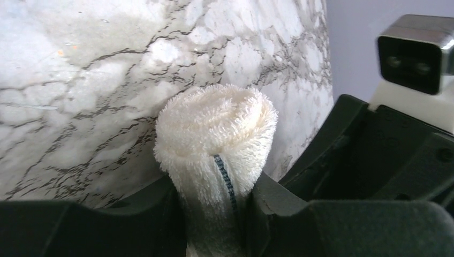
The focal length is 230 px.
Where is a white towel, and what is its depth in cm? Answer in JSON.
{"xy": [216, 122], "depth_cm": 9.8}
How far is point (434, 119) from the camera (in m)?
0.145
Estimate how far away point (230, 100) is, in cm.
10.7
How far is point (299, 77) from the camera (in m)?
0.338
